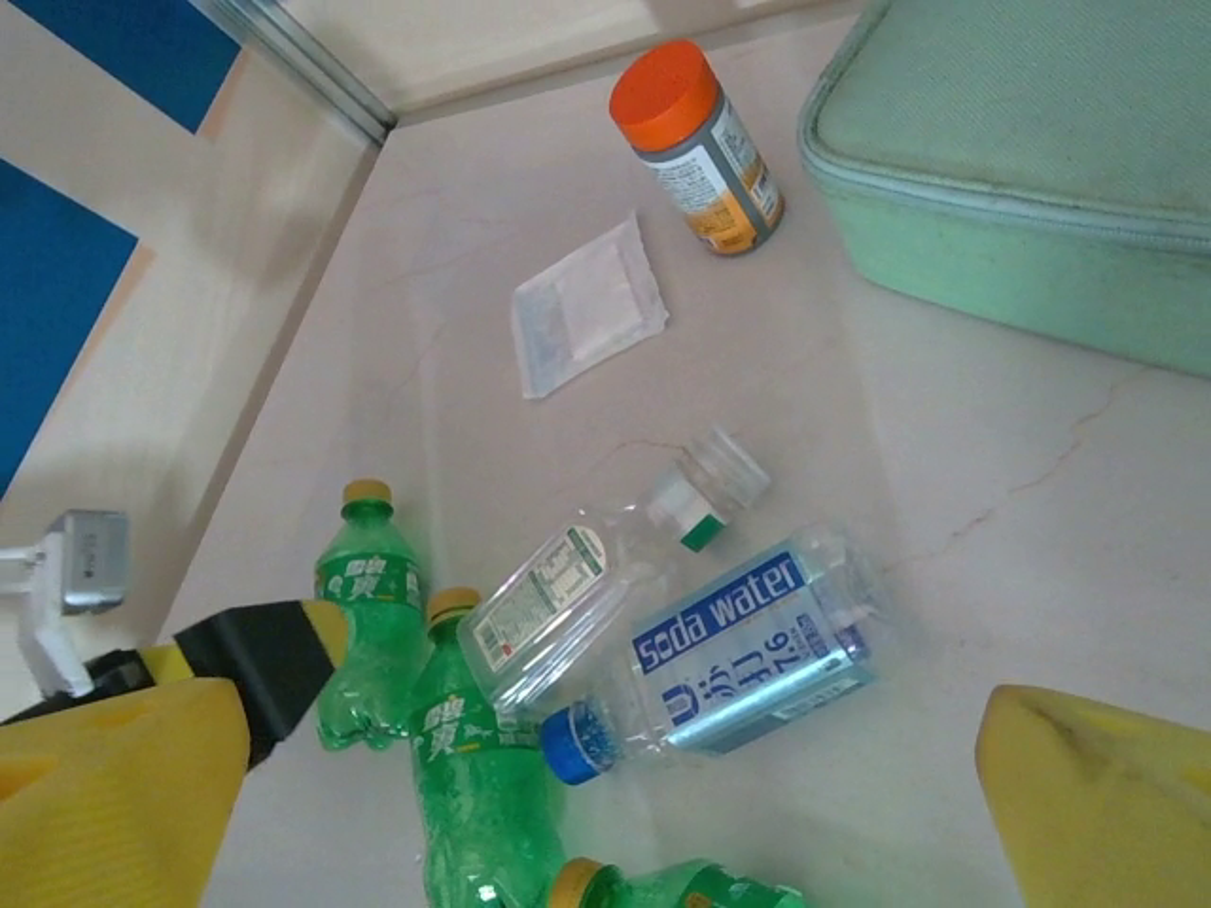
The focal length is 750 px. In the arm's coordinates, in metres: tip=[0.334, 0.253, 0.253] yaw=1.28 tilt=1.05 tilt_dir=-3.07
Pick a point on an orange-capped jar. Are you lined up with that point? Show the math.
Orange-capped jar: at (670, 108)
Going straight down, the gripper lands at: (951, 800)
Offset right in the picture: about -0.045 m
Offset up in the picture: about 0.285 m
Picture right, in the arm's axes = (cos(yaw), sin(yaw)) = (cos(1.28), sin(1.28)) = (0.287, 0.958)
Picture up, in the arm's axes = (-sin(yaw), cos(yaw)) = (-0.958, 0.287)
Move = offset right * picture right + offset up * picture up = -0.045 * (0.287, 0.958) + 0.285 * (-0.958, 0.287) = (-0.286, 0.039) m
Goal = tip + move = (0.334, 0.253) + (-0.286, 0.039) = (0.048, 0.292) m
Length of the move = sqrt((-0.286)^2 + 0.039^2) = 0.289 m
Lined up (within 0.02 m)? 0.289 >= 0.02, so no
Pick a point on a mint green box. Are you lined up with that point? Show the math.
Mint green box: at (1007, 156)
Going straight down, the gripper lands at: (951, 800)
Offset right in the picture: about 0.074 m
Offset up in the picture: about 0.198 m
Picture right, in the arm's axes = (cos(yaw), sin(yaw)) = (cos(1.28), sin(1.28)) = (0.287, 0.958)
Picture up, in the arm's axes = (-sin(yaw), cos(yaw)) = (-0.958, 0.287)
Move = offset right * picture right + offset up * picture up = 0.074 * (0.287, 0.958) + 0.198 * (-0.958, 0.287) = (-0.168, 0.128) m
Goal = tip + move = (0.334, 0.253) + (-0.168, 0.128) = (0.166, 0.381) m
Length of the move = sqrt((-0.168)^2 + 0.128^2) = 0.211 m
Lined up (within 0.02 m)? 0.211 >= 0.02, so no
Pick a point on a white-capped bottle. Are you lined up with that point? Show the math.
White-capped bottle: at (602, 562)
Going straight down, the gripper lands at: (951, 800)
Offset right in the picture: about -0.114 m
Offset up in the picture: about 0.095 m
Picture right, in the arm's axes = (cos(yaw), sin(yaw)) = (cos(1.28), sin(1.28)) = (0.287, 0.958)
Picture up, in the arm's axes = (-sin(yaw), cos(yaw)) = (-0.958, 0.287)
Move = offset right * picture right + offset up * picture up = -0.114 * (0.287, 0.958) + 0.095 * (-0.958, 0.287) = (-0.124, -0.082) m
Goal = tip + move = (0.334, 0.253) + (-0.124, -0.082) = (0.210, 0.171) m
Length of the move = sqrt((-0.124)^2 + (-0.082)^2) = 0.149 m
Lined up (within 0.02 m)? 0.149 >= 0.02, so no
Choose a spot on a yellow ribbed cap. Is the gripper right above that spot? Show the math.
Yellow ribbed cap: at (451, 604)
Going straight down, the gripper lands at: (951, 800)
Offset right in the picture: about -0.220 m
Offset up in the picture: about 0.098 m
Picture right, in the arm's axes = (cos(yaw), sin(yaw)) = (cos(1.28), sin(1.28)) = (0.287, 0.958)
Picture up, in the arm's axes = (-sin(yaw), cos(yaw)) = (-0.958, 0.287)
Move = offset right * picture right + offset up * picture up = -0.220 * (0.287, 0.958) + 0.098 * (-0.958, 0.287) = (-0.157, -0.183) m
Goal = tip + move = (0.334, 0.253) + (-0.157, -0.183) = (0.177, 0.070) m
Length of the move = sqrt((-0.157)^2 + (-0.183)^2) = 0.241 m
Lined up (within 0.02 m)? 0.241 >= 0.02, so no
